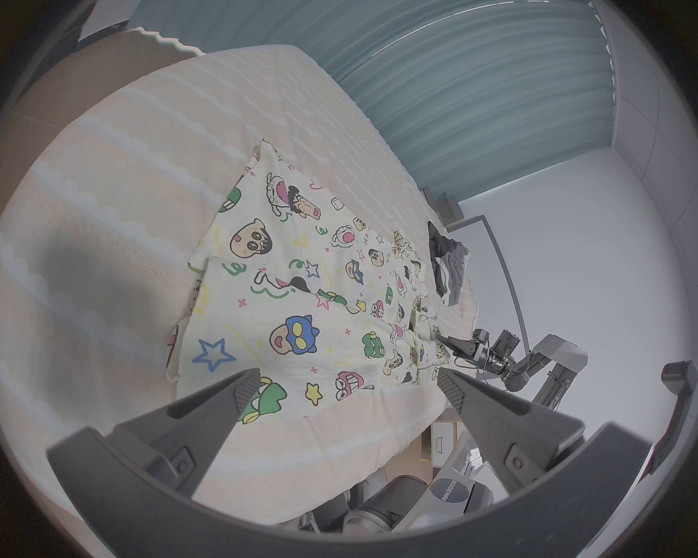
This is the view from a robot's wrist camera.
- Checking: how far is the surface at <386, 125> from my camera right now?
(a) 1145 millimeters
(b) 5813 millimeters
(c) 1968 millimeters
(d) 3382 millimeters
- (a)
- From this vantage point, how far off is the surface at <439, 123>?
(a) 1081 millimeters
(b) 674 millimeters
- (a)
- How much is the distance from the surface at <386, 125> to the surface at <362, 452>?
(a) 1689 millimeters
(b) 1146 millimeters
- (a)
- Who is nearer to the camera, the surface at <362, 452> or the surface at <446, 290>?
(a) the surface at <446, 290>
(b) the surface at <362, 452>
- (b)
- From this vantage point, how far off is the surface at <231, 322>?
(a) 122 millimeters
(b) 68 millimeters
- (a)
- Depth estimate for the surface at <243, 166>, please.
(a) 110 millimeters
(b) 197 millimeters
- (b)
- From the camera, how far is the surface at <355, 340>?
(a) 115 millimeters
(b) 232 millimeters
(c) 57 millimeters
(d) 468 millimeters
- (b)
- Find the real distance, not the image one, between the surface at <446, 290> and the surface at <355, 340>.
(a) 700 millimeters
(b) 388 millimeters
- (a)
